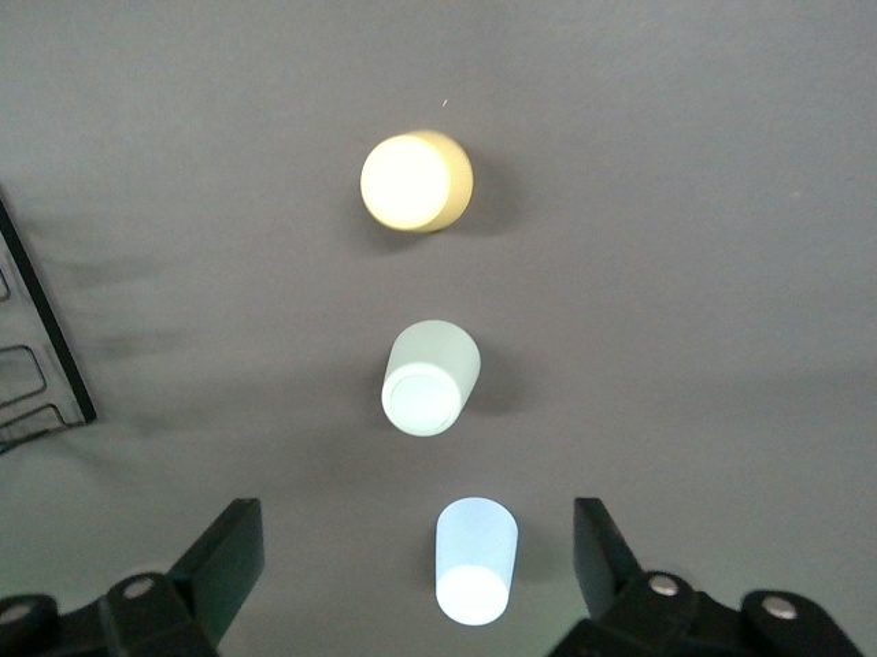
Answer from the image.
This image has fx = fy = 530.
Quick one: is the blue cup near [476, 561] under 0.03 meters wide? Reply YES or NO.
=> NO
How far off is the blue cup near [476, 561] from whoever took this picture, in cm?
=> ~42 centimeters
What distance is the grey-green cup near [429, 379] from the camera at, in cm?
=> ~37 centimeters
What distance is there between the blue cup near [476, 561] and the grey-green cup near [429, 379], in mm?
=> ~162 millimeters
